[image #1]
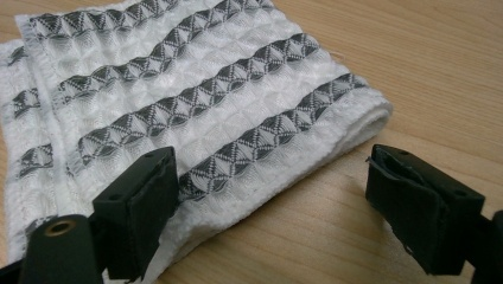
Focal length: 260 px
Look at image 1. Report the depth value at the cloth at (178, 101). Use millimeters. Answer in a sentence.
The camera is 122 millimeters from the cloth at (178, 101).
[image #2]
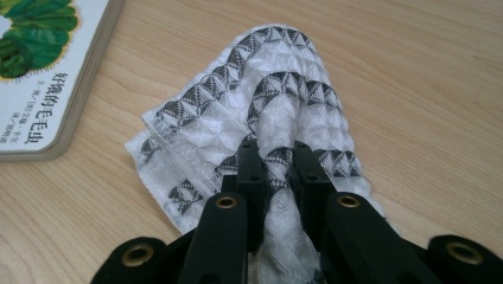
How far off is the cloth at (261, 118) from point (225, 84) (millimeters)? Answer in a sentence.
It's about 40 millimeters.
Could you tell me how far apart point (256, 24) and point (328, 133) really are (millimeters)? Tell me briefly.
Roughly 140 millimeters.
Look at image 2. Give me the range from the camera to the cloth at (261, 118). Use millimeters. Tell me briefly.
Somewhere near 109 millimeters.
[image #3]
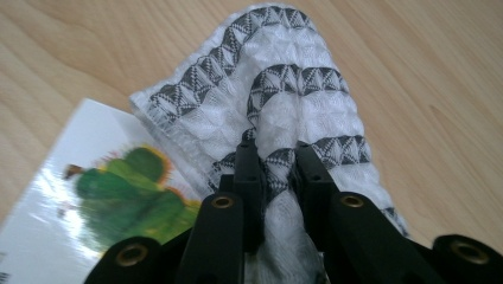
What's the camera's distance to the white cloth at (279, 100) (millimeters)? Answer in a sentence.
That's 107 millimeters.
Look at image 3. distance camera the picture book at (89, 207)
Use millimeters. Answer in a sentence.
I'd say 111 millimeters.
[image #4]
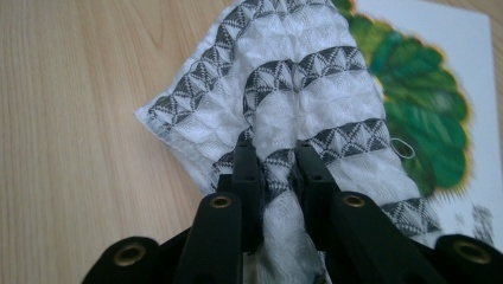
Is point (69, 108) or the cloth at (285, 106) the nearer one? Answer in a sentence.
The cloth at (285, 106) is the nearer one.
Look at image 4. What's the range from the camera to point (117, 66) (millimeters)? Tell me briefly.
150 millimeters or so.
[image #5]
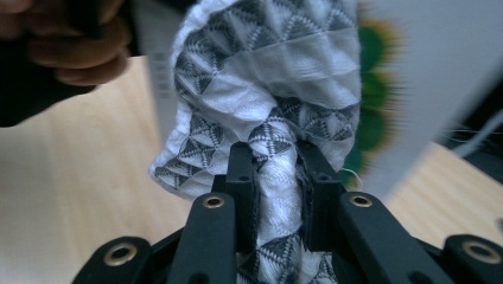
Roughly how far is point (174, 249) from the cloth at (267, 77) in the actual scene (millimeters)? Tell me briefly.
Straight line: 58 millimeters.
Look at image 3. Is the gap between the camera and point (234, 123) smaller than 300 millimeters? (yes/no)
yes
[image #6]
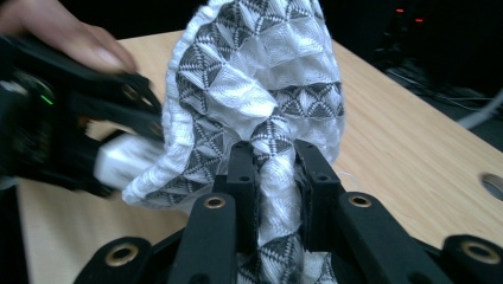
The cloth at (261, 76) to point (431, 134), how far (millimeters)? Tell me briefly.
Around 425 millimeters, point to point.
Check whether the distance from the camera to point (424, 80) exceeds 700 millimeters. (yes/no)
yes
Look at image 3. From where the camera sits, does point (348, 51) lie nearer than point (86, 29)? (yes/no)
no
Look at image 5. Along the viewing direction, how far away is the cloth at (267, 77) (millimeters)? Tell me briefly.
84 millimeters, roughly.
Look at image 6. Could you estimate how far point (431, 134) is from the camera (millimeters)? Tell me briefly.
Estimated at 409 millimeters.
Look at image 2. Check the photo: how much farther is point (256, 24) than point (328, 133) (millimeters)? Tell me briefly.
Estimated 95 millimeters.
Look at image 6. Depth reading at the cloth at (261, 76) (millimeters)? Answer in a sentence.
It's 94 millimeters away.
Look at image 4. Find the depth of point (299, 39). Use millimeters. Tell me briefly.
143 millimeters, roughly.
